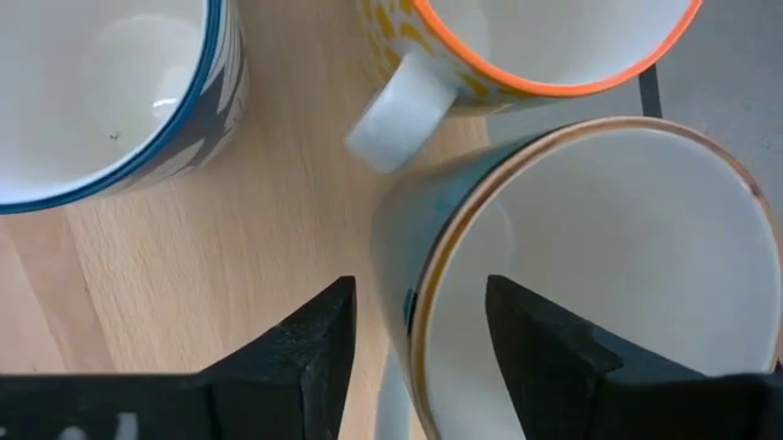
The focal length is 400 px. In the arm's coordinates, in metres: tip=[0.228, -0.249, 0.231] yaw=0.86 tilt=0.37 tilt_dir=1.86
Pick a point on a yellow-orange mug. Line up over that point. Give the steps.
Yellow-orange mug: at (607, 34)
Going straight down, the gripper lands at: (369, 249)
Offset right in the image ≈ 0.046 m
Offset up in the image ≈ 0.069 m
Image right, in the arm's axes = (cos(yaw), sin(yaw)) = (cos(0.86), sin(0.86)) = (0.652, 0.758)
Image up, in the arm's axes = (-sin(yaw), cos(yaw)) = (-0.758, 0.652)
Move = offset right × image right + offset up × image up = 0.046 × (0.652, 0.758) + 0.069 × (-0.758, 0.652) = (-0.022, 0.080) m
Goal = tip + move = (0.228, -0.249) + (-0.022, 0.080) = (0.206, -0.169) m
Distance to move = √((-0.022)² + 0.080²) = 0.083 m
Lined up to begin with (within 0.02 m)? 0.083 ≥ 0.02, so no
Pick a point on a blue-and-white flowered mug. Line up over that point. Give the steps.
Blue-and-white flowered mug: at (124, 72)
Going straight down, the gripper lands at: (369, 249)
Offset right in the image ≈ -0.108 m
Offset up in the image ≈ 0.079 m
Image right, in the arm's axes = (cos(yaw), sin(yaw)) = (cos(0.86), sin(0.86)) = (0.652, 0.758)
Image up, in the arm's axes = (-sin(yaw), cos(yaw)) = (-0.758, 0.652)
Move = offset right × image right + offset up × image up = -0.108 × (0.652, 0.758) + 0.079 × (-0.758, 0.652) = (-0.130, -0.030) m
Goal = tip + move = (0.228, -0.249) + (-0.130, -0.030) = (0.098, -0.279) m
Distance to move = √((-0.130)² + (-0.030)²) = 0.133 m
Lined up to begin with (within 0.02 m)? 0.133 ≥ 0.02, so no
